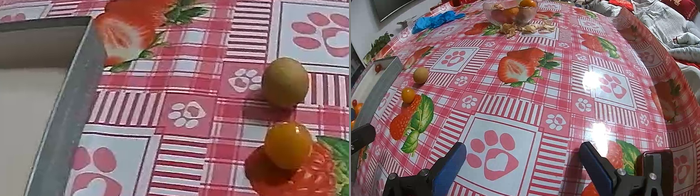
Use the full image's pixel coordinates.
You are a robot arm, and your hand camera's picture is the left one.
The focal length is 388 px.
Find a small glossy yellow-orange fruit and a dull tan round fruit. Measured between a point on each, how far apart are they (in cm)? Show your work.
Small glossy yellow-orange fruit: pixel (287, 144), depth ≈ 17.8 cm
Dull tan round fruit: pixel (285, 82), depth ≈ 19.6 cm
Offset in the image plane ≈ 3.2 cm
Depth offset = 19.6 - 17.8 = 1.8 cm
Distance = √(offset in the image plane² + depth offset²) = √(3.2² + 1.8²) = 3.7 cm
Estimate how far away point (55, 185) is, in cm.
18.0
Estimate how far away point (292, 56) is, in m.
0.23
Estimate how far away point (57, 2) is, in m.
0.29
